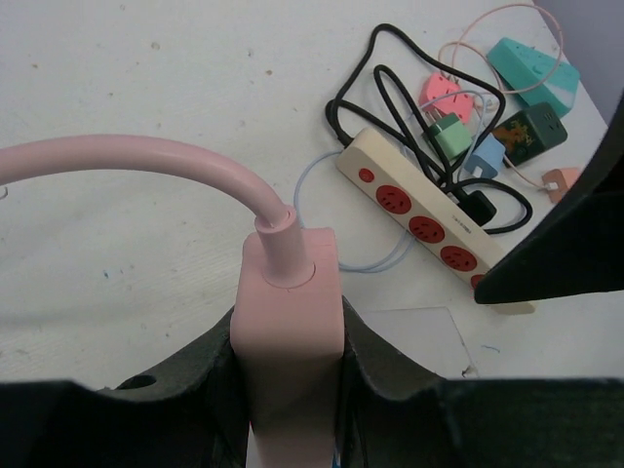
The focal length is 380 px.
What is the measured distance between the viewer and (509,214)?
461 millimetres

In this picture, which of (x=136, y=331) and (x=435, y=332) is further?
(x=136, y=331)

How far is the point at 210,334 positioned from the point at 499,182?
442 mm

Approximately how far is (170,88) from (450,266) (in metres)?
0.322

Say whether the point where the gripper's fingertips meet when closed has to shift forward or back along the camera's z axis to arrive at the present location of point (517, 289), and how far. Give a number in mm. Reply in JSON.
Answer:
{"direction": "forward", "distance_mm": 50}

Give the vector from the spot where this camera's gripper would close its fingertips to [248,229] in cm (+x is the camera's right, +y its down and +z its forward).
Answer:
(-5.3, -3.1, 18.3)

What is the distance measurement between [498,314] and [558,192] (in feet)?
0.656

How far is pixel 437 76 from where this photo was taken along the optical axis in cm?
46.1

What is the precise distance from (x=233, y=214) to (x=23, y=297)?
15.9 centimetres

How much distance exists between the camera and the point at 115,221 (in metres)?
0.292

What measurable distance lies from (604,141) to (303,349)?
0.174m

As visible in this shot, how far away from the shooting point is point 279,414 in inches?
4.45

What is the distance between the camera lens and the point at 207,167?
0.269 feet

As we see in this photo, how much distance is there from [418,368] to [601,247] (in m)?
0.155

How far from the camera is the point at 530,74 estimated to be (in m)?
0.499

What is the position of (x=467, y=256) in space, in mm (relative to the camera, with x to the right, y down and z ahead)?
(145, 19, 367)

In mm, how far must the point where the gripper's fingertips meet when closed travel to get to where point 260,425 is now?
47

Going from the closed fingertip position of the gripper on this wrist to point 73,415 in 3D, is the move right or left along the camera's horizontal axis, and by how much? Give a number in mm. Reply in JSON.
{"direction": "left", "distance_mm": 16}

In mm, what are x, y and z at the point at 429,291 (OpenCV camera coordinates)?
(112, 54, 384)

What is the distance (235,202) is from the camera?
1.095 feet

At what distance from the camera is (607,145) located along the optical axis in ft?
0.560

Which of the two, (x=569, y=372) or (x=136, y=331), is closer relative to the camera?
(x=136, y=331)

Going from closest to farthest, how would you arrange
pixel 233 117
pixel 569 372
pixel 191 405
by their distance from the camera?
pixel 191 405 → pixel 233 117 → pixel 569 372

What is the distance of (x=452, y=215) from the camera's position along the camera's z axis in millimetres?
360

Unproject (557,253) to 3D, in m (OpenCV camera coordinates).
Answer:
(0.118, 0.008, 0.186)

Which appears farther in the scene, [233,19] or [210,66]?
[233,19]

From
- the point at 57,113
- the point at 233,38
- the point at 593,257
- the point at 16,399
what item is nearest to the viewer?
the point at 16,399
